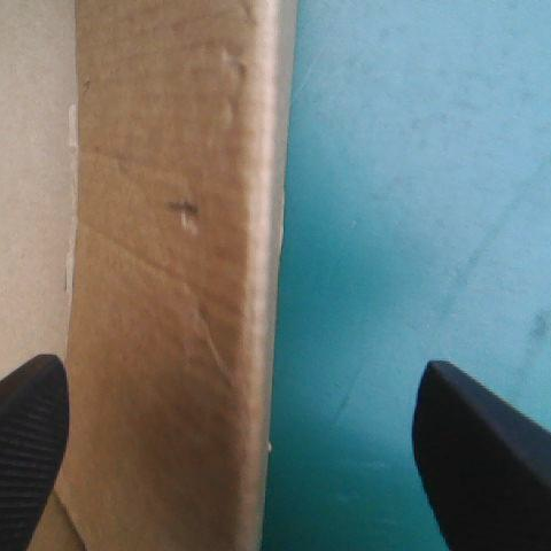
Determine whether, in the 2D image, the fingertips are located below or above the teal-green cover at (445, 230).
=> The fingertips appear below the teal-green cover at (445, 230) in the 2D image.
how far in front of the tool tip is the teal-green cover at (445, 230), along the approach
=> Still 8 cm.
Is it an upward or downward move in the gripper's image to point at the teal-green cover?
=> Up.
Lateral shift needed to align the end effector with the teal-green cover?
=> For the teal-green cover: 7 cm right.
